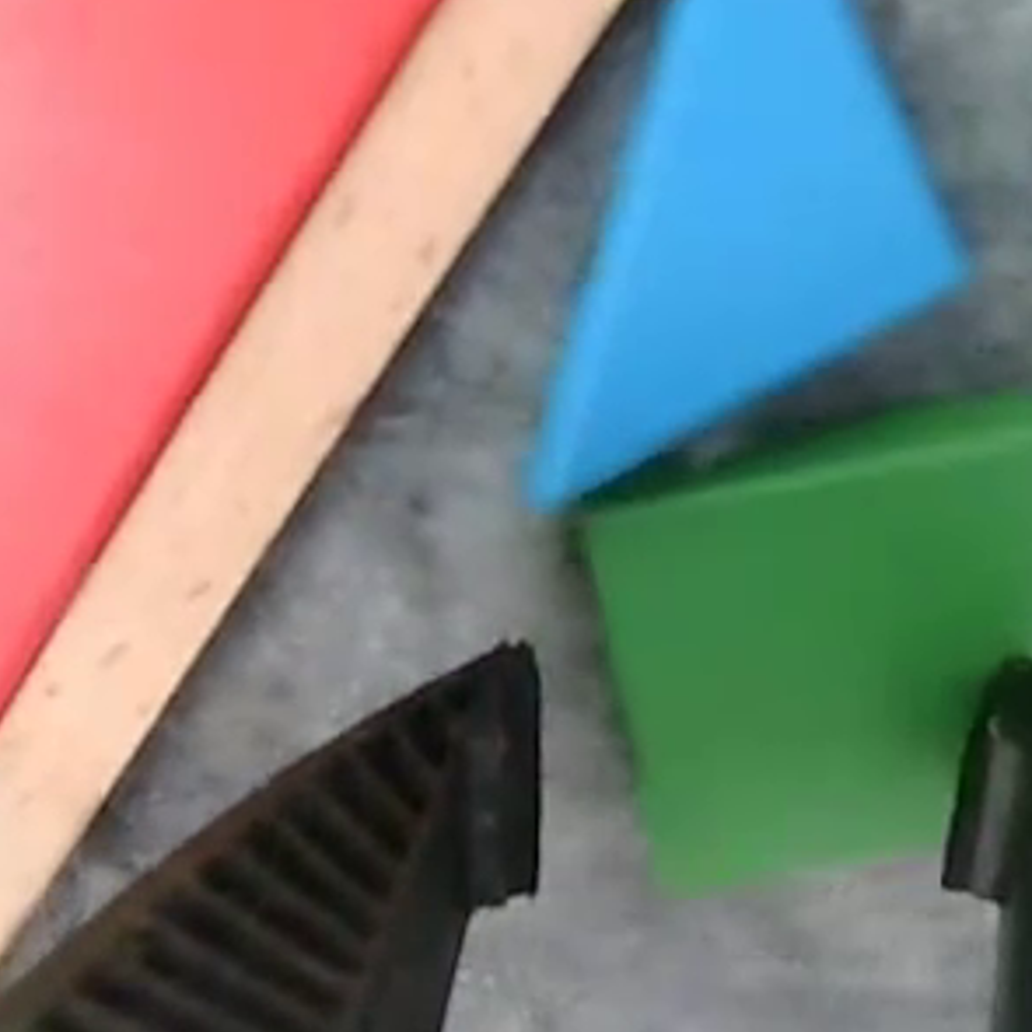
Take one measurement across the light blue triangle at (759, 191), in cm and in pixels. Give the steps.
Physical span ~ 2.4 cm
Opposite edges: (625, 151), (963, 252)
Apparent span = sqrt((963 - 625)**2 + (252 - 151)**2) = 353 px
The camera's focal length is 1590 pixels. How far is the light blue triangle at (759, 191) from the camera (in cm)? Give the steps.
Depth = focal length * physical span / apparent span = 1590 * 2.4 / 353 = 10.8 cm
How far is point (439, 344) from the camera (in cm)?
12.1
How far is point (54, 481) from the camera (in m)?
0.113
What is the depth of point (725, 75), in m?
0.103
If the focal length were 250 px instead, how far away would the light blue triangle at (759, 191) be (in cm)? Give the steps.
Depth = focal length * physical span / apparent span = 250 * 2.4 / 353 = 1.7 cm
